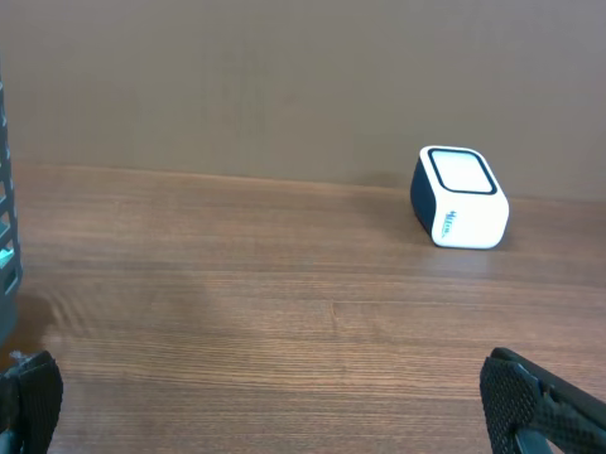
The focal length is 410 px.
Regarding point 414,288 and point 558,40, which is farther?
point 558,40

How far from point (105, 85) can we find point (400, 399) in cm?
52.3

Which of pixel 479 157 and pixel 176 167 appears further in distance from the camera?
pixel 176 167

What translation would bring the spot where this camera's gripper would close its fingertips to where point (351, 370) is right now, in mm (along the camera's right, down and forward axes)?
(45, 77, 225)

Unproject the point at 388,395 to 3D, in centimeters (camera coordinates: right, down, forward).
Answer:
(6.2, 12.4, 30.5)

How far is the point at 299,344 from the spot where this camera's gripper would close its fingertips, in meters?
0.250

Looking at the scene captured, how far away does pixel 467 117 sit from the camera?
60.9 cm

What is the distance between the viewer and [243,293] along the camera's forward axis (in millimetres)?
384

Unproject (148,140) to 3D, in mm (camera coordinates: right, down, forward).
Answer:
(-226, -126, 583)

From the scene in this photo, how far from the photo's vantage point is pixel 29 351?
11.47 inches

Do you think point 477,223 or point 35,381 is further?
point 477,223

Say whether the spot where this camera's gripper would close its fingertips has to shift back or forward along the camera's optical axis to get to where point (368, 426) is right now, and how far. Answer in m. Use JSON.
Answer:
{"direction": "forward", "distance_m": 0.184}

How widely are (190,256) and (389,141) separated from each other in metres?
0.349

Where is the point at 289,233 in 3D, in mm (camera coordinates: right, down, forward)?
(-17, 8, 490)

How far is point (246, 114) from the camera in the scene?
57.7cm

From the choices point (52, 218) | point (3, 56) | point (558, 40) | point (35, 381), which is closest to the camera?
point (35, 381)

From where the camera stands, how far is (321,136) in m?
0.603

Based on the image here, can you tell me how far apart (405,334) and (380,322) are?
0.024 metres

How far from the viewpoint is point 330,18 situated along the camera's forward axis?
524 mm

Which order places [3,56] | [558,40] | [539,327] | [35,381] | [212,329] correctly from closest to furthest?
[35,381], [212,329], [539,327], [3,56], [558,40]

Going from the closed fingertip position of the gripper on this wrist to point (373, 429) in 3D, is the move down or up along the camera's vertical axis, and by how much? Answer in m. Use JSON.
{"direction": "down", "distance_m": 0.102}

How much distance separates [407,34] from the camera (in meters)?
0.543

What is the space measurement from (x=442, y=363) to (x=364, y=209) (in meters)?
0.268

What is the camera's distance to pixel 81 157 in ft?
1.925

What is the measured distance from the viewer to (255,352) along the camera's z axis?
0.322 metres

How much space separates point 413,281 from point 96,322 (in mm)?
306

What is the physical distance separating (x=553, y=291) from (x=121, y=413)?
43.1 centimetres
